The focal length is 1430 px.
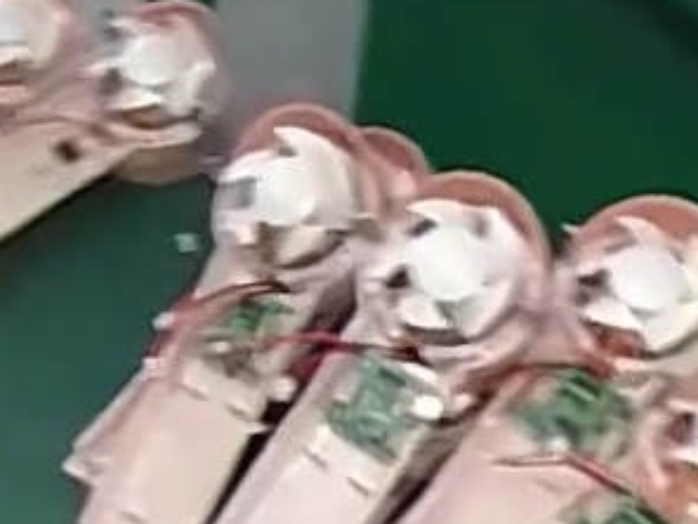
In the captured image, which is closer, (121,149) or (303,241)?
(303,241)

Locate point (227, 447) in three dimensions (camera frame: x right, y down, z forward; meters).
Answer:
(-0.043, 0.066, 0.507)

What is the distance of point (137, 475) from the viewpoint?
511 mm

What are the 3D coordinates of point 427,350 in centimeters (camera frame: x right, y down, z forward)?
(2.7, 3.0, 48.2)

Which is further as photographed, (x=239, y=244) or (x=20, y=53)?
(x=20, y=53)

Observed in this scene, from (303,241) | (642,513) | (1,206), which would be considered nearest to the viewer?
(642,513)

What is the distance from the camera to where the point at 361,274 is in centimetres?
50.0

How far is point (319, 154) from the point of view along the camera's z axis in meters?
0.51

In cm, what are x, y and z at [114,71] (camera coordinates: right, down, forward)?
(-9.5, -7.7, 58.2)

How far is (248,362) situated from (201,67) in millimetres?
136

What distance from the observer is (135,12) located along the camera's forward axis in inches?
23.46

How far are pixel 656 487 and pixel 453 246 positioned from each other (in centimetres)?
10.5

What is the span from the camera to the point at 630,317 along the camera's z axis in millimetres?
493

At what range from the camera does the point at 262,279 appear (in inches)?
20.45

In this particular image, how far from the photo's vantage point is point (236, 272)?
0.52m

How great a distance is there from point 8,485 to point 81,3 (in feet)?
0.68

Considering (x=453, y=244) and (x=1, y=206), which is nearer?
(x=453, y=244)

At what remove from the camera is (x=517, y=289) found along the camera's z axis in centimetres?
47.8

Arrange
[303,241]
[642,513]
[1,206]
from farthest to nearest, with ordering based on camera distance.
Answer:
[1,206] → [303,241] → [642,513]

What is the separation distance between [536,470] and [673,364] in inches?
2.68

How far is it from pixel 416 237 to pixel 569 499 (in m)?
0.10

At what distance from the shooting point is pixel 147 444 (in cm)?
51.5
